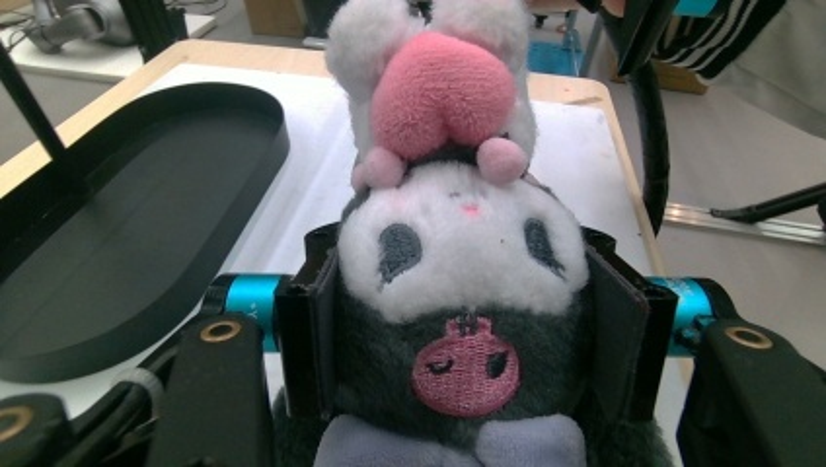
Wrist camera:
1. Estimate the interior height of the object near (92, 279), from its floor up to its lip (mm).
About 28 mm.
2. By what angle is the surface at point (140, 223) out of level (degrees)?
About 1°.
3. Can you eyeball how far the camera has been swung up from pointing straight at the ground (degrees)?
About 45°.
